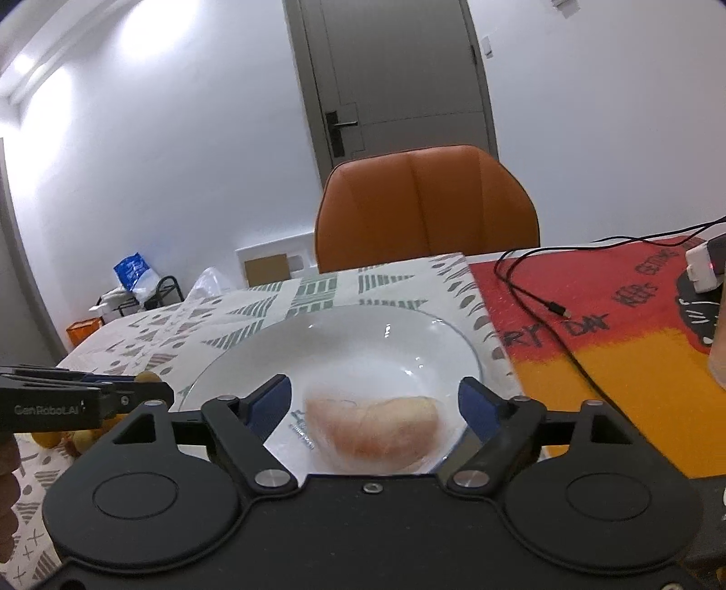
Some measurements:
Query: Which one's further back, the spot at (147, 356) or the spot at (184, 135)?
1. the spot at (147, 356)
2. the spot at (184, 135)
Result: 2
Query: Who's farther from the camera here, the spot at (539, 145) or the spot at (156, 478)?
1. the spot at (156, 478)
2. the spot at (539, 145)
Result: 2
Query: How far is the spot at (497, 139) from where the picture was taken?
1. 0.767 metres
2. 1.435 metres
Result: 2
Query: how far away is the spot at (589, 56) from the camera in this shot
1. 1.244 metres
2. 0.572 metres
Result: 2
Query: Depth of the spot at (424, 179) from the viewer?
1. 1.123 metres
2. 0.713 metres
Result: 2
